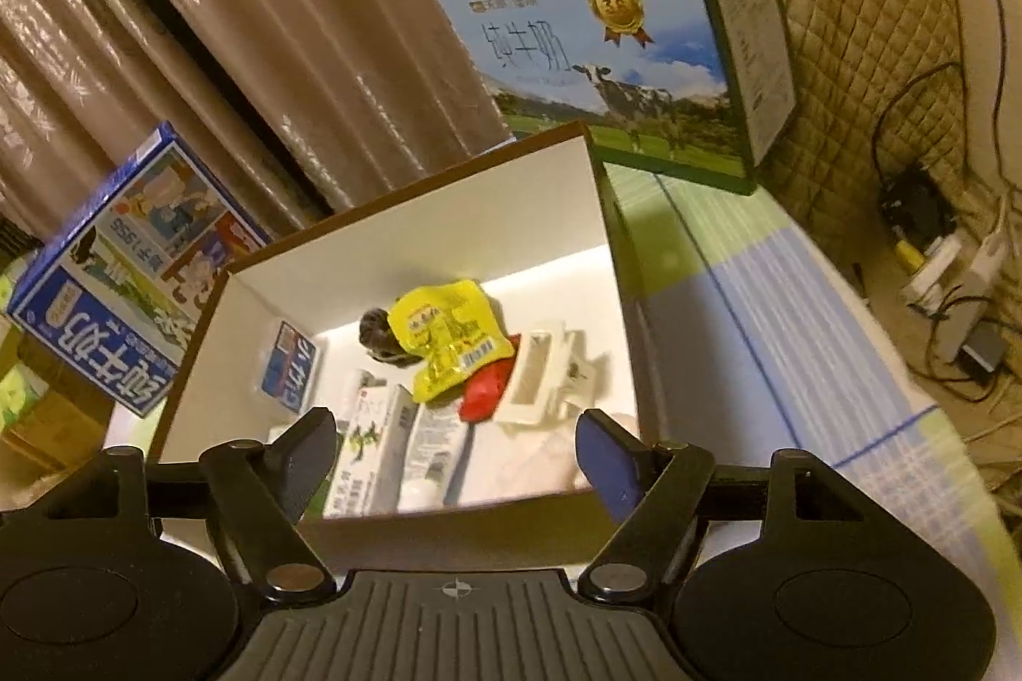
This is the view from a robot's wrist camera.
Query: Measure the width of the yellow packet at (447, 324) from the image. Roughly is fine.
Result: 7 centimetres
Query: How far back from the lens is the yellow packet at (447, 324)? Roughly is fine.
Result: Its depth is about 42 centimetres.
